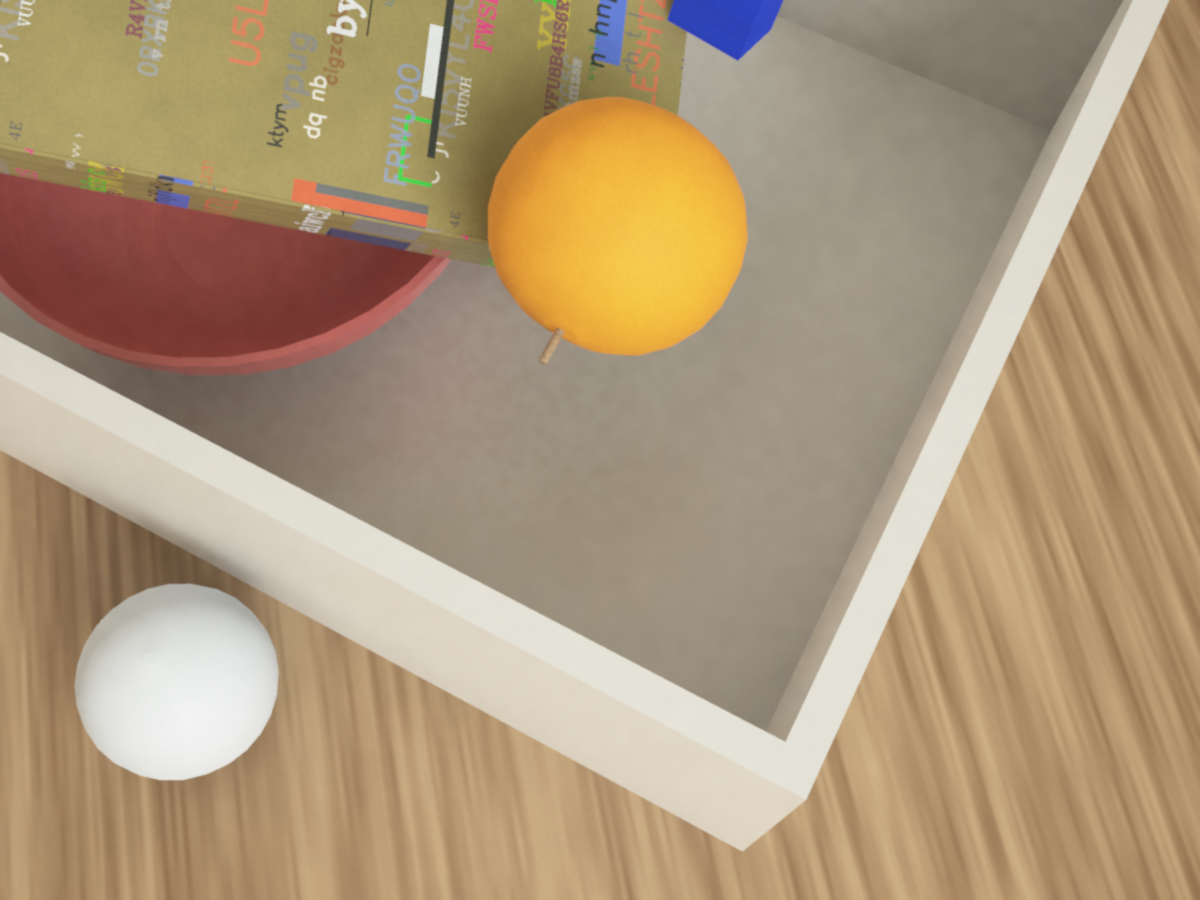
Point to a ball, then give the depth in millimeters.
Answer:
(176, 681), 353 millimeters

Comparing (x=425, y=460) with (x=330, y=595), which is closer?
(x=330, y=595)

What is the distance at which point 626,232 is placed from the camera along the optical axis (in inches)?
12.37

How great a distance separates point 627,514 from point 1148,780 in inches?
7.18

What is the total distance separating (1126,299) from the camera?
1.526 feet

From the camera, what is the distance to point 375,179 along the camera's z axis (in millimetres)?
361

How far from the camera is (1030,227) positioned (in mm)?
336

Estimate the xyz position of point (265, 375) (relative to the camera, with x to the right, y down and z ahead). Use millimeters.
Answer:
(-115, -26, 446)

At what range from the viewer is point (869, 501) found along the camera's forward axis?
0.431 meters

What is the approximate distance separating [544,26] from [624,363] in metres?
0.120

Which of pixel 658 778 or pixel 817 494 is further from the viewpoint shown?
pixel 817 494

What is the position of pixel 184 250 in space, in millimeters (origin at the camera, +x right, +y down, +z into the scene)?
(-148, -71, 460)

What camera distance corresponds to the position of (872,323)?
1.498 feet

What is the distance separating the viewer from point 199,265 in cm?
45.7

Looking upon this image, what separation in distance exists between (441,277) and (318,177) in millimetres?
109

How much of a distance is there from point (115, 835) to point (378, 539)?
0.161m

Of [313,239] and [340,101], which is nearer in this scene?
[340,101]

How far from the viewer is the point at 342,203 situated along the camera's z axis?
1.172 feet
